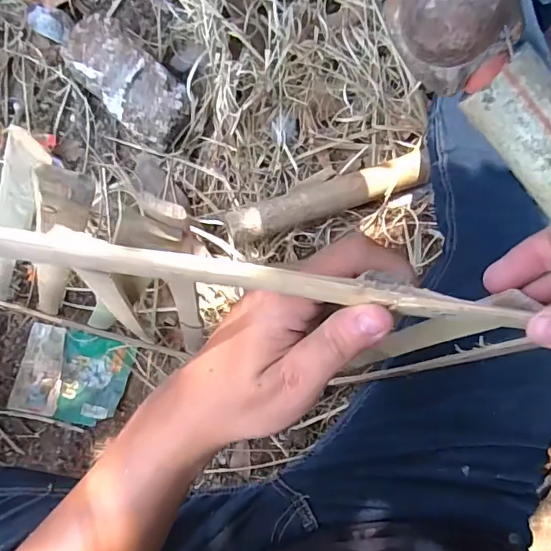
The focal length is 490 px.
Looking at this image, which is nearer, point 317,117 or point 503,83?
point 503,83

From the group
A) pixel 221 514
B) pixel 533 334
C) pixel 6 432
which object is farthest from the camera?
pixel 6 432

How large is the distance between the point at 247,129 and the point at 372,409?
410 mm

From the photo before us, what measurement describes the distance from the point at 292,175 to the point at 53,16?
37.0 cm

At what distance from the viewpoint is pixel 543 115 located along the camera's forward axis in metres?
0.150

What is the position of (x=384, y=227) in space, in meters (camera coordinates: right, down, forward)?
(0.153, -0.066, 0.694)

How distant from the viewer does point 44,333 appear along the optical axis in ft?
2.161

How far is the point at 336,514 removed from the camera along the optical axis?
1.181 feet

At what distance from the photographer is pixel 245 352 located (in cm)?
21.1

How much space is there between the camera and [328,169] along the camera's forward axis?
2.256 feet

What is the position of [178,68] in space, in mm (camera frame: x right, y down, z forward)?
(-135, -287, 713)

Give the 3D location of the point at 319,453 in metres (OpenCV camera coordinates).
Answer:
(0.041, 0.166, 0.446)

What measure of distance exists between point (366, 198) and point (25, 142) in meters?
0.494

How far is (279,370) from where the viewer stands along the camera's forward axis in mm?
207

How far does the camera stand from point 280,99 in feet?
2.189

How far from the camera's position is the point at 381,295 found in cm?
18.5

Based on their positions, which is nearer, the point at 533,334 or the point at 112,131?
the point at 533,334

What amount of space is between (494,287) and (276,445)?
50.8 centimetres

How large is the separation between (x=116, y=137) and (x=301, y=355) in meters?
0.598

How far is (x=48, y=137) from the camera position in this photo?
0.683m

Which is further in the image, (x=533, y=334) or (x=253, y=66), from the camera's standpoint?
(x=253, y=66)

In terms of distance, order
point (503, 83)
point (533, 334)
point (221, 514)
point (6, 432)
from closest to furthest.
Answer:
point (503, 83) < point (533, 334) < point (221, 514) < point (6, 432)

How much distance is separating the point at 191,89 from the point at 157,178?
0.390 ft
